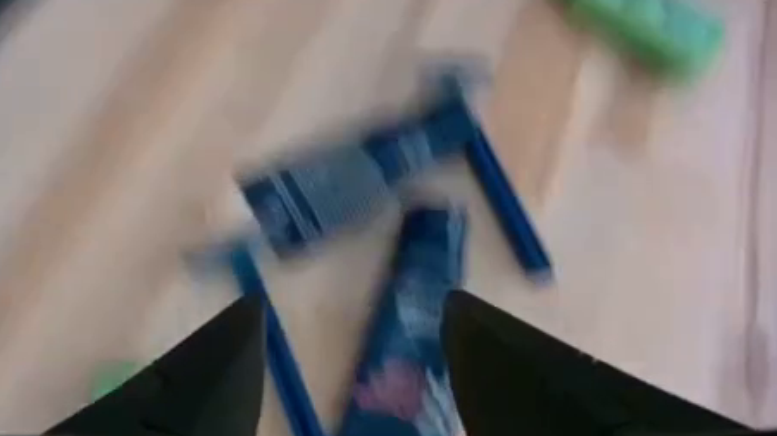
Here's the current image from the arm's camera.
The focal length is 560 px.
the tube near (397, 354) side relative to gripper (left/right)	right
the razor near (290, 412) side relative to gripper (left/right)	left
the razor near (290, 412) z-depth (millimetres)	207
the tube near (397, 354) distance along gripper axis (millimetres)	88
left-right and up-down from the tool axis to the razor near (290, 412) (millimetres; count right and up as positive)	-19, -80
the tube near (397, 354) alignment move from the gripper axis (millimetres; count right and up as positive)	21, -64
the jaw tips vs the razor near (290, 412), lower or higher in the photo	higher
